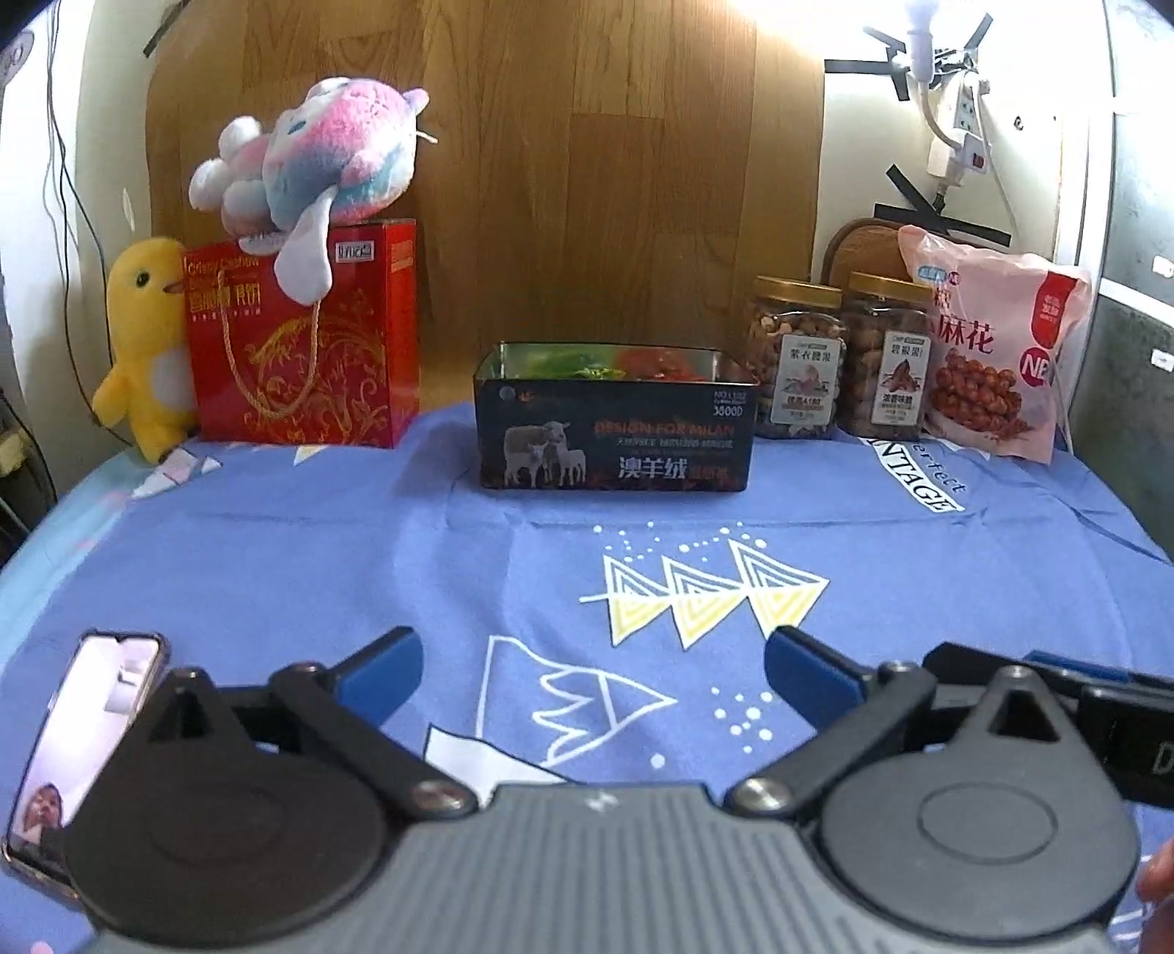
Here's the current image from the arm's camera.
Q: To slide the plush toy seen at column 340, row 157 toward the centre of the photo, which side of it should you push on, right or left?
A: left
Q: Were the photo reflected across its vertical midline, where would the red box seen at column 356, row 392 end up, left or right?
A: right
